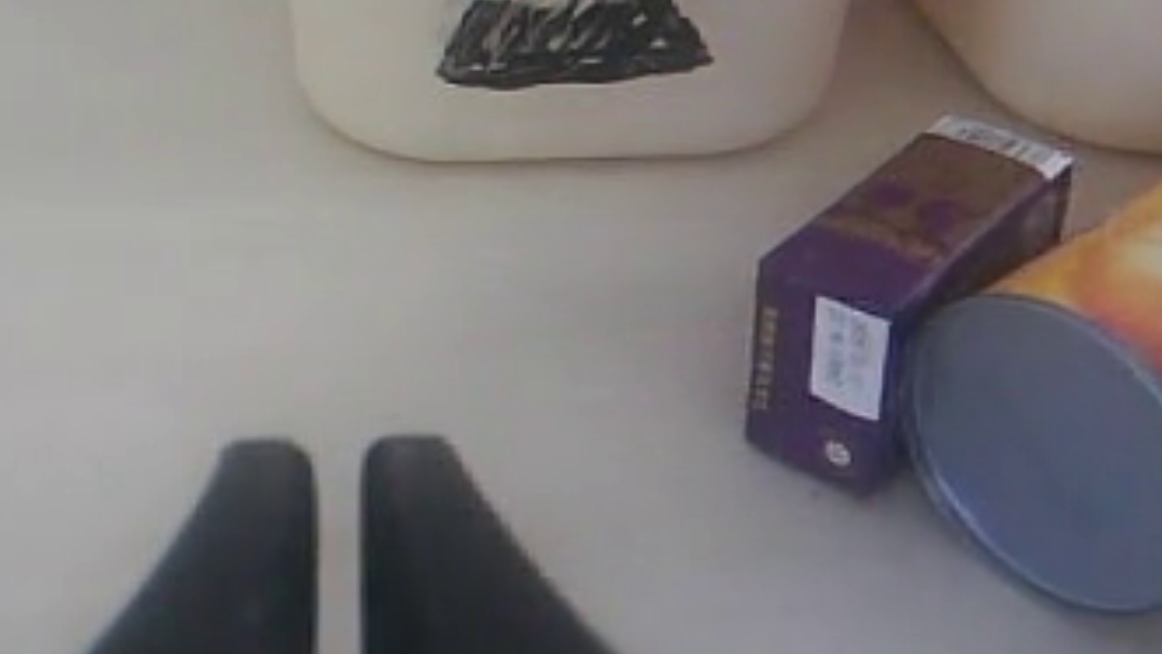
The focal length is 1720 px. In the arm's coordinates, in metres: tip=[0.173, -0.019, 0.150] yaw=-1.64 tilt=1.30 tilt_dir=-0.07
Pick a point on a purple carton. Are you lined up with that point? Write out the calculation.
Purple carton: pixel (894, 299)
Spot straight below the gripper: below the picture
Error right in the picture ~ 0.112 m
Error up in the picture ~ 0.193 m
Picture right, in the arm's axes = (cos(yaw), sin(yaw)) = (cos(-1.64), sin(-1.64)) = (-0.069, -0.998)
Picture up, in the arm's axes = (-sin(yaw), cos(yaw)) = (0.998, -0.069)
Move = error right * picture right + error up * picture up = 0.112 * (-0.069, -0.998) + 0.193 * (0.998, -0.069) = (0.185, -0.125) m
Target = tip + move = (0.173, -0.019) + (0.185, -0.125) = (0.358, -0.144) m
Distance to move = sqrt(0.185**2 + (-0.125)**2) = 0.223 m
Lined up (within 0.02 m)? 0.223 >= 0.02, so no
